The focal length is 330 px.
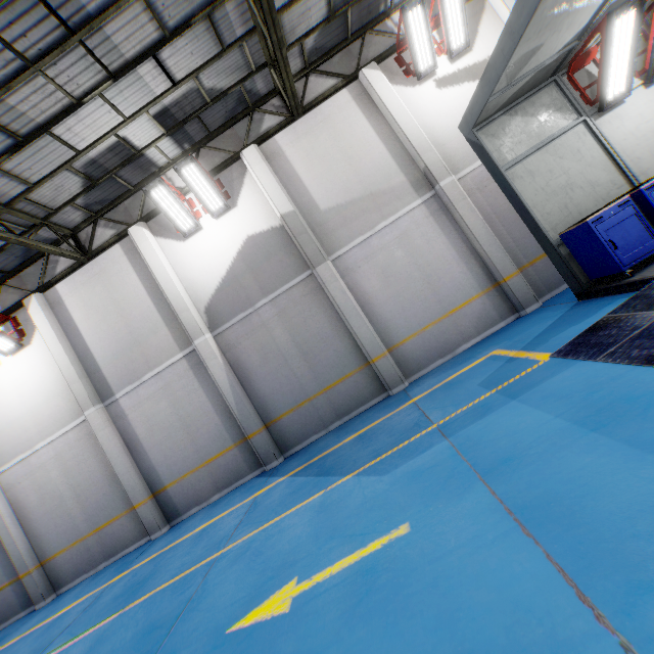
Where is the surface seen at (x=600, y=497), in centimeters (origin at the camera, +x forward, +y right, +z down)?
(220, 184, 114)

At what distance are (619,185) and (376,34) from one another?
7576mm

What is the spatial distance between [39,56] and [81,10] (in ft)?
3.77

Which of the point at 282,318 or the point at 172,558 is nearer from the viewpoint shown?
the point at 172,558

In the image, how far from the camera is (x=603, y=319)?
4816 millimetres

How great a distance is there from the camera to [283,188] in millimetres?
9211

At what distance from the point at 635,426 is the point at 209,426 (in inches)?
360

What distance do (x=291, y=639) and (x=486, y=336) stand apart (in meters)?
7.90

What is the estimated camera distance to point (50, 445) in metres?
9.82

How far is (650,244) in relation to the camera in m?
5.52

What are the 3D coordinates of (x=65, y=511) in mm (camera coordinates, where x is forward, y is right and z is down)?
(9703, -7747, 5473)

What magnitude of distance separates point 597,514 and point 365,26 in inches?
478

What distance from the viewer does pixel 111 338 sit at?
9.74 metres

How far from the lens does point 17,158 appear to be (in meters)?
7.33

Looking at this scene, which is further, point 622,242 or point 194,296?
point 194,296

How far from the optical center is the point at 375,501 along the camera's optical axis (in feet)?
12.8

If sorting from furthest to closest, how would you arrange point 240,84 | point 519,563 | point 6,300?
point 6,300 > point 240,84 > point 519,563

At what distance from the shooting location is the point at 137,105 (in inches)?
305

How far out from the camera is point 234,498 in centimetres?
822

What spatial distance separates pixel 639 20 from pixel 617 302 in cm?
497

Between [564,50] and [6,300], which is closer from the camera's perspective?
[564,50]

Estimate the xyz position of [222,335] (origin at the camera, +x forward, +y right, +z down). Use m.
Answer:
(9.41, -3.02, 0.25)

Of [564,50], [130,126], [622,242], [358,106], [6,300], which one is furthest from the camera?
[6,300]
